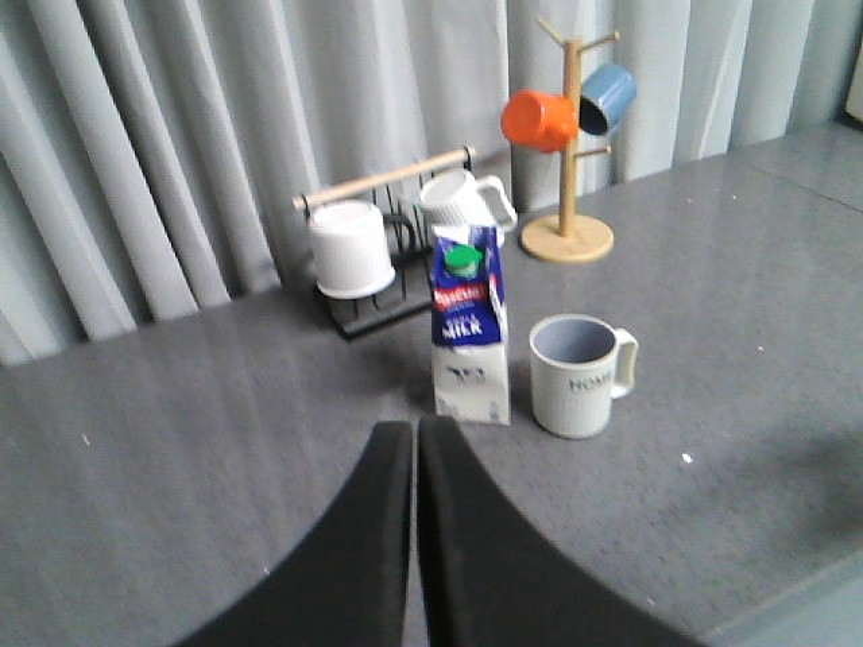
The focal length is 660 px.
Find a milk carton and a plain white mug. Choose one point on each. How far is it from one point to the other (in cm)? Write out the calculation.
Milk carton: pixel (468, 310), depth ~ 61.3 cm
Plain white mug: pixel (576, 398), depth ~ 63.1 cm
Gap in the image plane ~ 13.3 cm
Depth gap = 63.1 - 61.3 = 1.8 cm
Straight-line distance = sqrt(gap in the image plane**2 + depth gap**2) = sqrt(13.3**2 + 1.8**2) = 13.4 cm
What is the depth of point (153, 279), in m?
0.886
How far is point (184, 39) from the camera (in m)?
0.776
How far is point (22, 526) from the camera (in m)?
0.637
